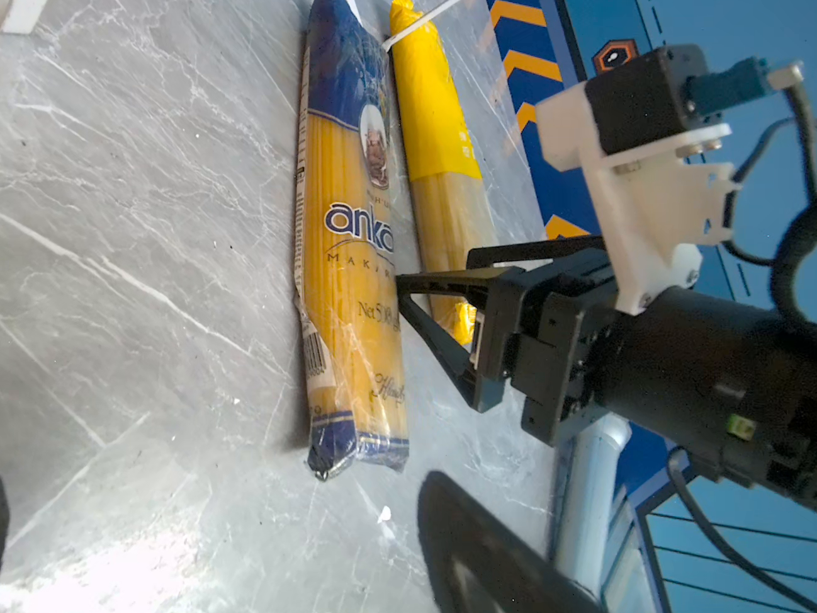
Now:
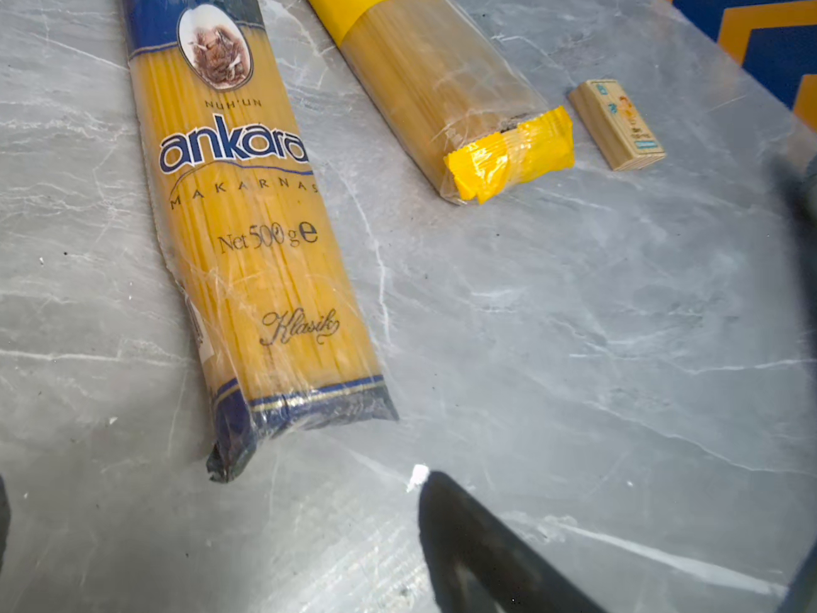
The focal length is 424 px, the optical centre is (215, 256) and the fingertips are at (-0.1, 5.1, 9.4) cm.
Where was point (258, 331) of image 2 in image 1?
[371, 383]
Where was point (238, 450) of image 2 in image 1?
[336, 462]
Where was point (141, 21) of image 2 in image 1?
[337, 94]
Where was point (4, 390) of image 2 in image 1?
[173, 343]
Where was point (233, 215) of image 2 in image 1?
[370, 290]
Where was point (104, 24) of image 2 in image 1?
[287, 61]
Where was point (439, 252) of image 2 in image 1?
[423, 363]
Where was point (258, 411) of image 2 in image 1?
[362, 440]
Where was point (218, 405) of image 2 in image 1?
[327, 424]
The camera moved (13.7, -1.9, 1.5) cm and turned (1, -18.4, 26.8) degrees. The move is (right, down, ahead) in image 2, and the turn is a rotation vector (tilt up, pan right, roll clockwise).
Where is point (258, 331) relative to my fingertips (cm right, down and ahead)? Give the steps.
In image 1: (371, 383)
Lens distortion: small
Corrected for the turn = (371, 383) rotated by (-1, 18.4, -26.8) degrees = (607, 281)
Parallax in x = 607 - 258 = 349 px
Pixels from centre = 607 - 215 = 392 px
Depth = (focal length × move right - pixels from centre × move ahead) / parallax = (424 × 13.7 - 392 × 1.5) / 349 = (5808.8 - 588) / 349 = 5220.8 / 349 = 15.0 cm
Right of the camera ≈ 1.5 cm
Down from the camera ≈ 2.5 cm
Offset = (right, down, depth) - fingertips = (1.5, 2.5, 15.0) - (-0.1, 5.1, 9.4) = (1.6, -2.6, 5.6) cm
Would closing now pinch that exact spot? no
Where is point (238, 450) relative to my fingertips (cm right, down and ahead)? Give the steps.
In image 1: (336, 462)
Lens distortion: small
Corrected for the turn = (336, 462) rotated by (-1, 18.4, -26.8) degrees = (609, 385)
Parallax in x = 609 - 238 = 371 px
Pixels from centre = 609 - 215 = 394 px
Depth = (focal length × move right - pixels from centre × move ahead) / parallax = (424 × 13.7 - 394 × 1.5) / 371 = (5808.8 - 591) / 371 = 5217.8 / 371 = 14.1 cm
Right of the camera ≈ 0.8 cm
Down from the camera ≈ 6.0 cm
Offset = (right, down, depth) - fingertips = (0.8, 6.0, 14.1) - (-0.1, 5.1, 9.4) = (0.9, 0.9, 4.7) cm
Would closing now pinch that exact spot? no
